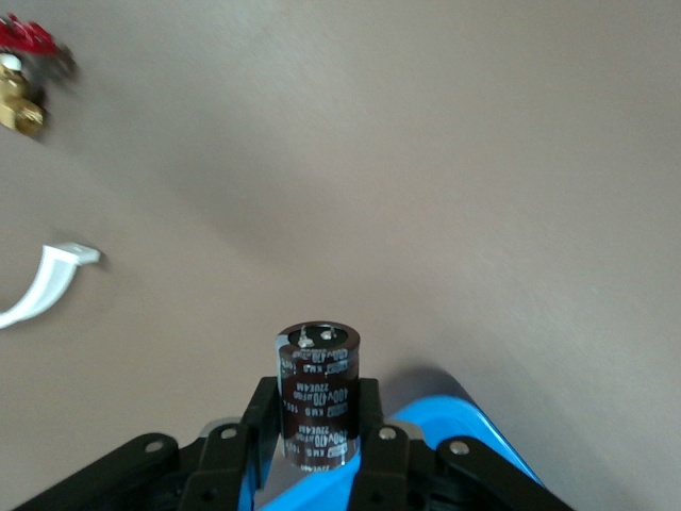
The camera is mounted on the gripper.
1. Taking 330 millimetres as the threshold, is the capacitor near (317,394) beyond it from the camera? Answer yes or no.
No
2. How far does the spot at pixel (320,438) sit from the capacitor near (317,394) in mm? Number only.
18
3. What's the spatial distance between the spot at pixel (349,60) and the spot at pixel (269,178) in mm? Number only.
99
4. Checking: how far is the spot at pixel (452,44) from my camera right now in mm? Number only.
274
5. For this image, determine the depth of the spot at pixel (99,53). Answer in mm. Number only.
297
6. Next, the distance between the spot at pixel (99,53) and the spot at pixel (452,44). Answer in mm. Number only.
251
